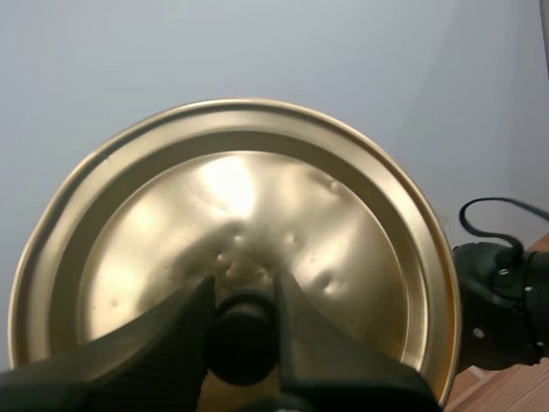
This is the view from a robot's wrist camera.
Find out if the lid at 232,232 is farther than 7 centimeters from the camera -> Yes.
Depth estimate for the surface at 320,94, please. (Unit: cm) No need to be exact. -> 46
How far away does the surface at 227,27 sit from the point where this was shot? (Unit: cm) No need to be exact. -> 39
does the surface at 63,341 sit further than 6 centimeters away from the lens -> Yes.
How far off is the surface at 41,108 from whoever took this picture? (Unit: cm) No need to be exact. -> 35
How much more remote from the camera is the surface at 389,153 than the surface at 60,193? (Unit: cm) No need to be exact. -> 39
